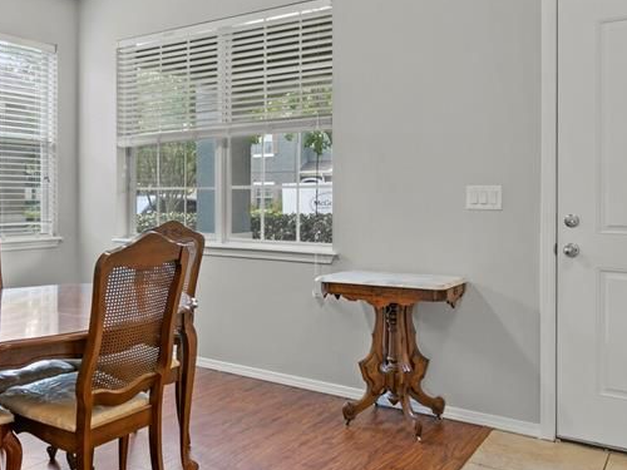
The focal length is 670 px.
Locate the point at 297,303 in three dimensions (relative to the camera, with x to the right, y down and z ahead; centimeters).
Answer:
(-11, 42, 417)

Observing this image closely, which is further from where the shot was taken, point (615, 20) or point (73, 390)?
point (615, 20)

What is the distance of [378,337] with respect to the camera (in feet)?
11.6

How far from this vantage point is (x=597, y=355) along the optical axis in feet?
11.0

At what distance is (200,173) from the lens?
181 inches

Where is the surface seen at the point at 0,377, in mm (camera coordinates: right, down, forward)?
(-1258, 576, 2585)

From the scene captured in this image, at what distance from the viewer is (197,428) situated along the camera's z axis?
3.38 metres

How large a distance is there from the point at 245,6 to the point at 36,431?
3.02m

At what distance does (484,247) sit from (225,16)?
2222 mm

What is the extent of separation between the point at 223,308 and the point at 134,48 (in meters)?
2.05

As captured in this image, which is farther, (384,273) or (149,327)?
(384,273)

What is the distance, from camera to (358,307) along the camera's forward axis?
156 inches

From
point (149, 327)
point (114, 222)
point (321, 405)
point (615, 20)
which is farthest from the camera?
point (114, 222)

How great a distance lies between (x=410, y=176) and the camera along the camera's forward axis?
376cm

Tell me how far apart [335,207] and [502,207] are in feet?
3.12

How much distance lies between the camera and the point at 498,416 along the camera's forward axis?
3578 mm

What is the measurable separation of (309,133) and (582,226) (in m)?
1.61

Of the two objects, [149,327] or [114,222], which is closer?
[149,327]

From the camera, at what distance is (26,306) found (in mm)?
2475

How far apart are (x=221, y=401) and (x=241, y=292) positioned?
31.9 inches

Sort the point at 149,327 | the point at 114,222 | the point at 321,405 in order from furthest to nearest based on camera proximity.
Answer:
1. the point at 114,222
2. the point at 321,405
3. the point at 149,327

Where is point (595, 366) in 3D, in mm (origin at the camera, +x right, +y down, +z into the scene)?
(1276, 600, 3352)

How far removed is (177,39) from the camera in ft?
15.1
